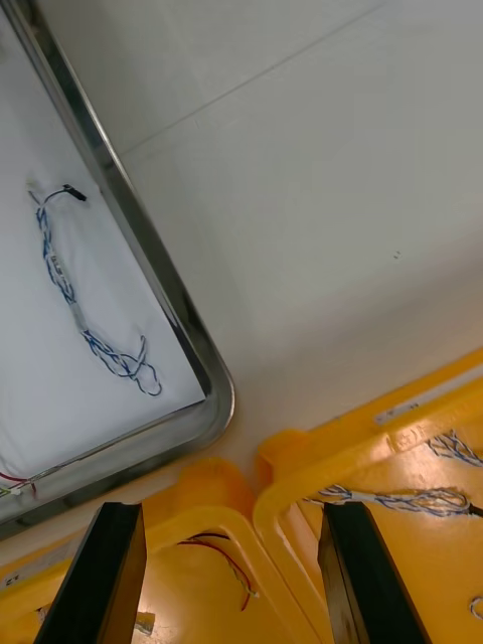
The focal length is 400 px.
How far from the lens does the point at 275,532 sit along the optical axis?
0.231 m

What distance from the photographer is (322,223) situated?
259 mm

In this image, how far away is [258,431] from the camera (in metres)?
0.289

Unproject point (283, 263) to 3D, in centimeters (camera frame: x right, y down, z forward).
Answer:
(3.3, -3.9, 26.4)

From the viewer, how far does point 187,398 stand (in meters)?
0.277

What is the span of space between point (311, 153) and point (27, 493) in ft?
0.991

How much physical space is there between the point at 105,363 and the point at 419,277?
0.222 meters

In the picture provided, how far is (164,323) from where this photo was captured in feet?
0.878

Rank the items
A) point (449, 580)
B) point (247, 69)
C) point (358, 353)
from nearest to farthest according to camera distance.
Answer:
1. point (247, 69)
2. point (358, 353)
3. point (449, 580)

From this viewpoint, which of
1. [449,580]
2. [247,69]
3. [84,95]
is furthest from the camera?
[449,580]

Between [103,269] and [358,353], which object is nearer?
[103,269]

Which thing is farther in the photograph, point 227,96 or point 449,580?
point 449,580

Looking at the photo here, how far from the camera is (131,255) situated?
0.258 m

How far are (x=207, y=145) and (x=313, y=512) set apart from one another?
27.3 centimetres

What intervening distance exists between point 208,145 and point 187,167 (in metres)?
0.019

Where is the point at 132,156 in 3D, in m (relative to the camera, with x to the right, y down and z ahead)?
(-0.063, -0.103, 0.246)

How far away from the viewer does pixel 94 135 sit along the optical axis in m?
0.216

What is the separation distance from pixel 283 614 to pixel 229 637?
0.388ft

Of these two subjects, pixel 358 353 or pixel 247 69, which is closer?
pixel 247 69

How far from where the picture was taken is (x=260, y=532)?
9.08 inches

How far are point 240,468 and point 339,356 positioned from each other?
0.360ft

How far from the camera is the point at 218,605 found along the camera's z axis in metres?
0.317

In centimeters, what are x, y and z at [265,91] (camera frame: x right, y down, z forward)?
(2.0, -14.1, 24.1)
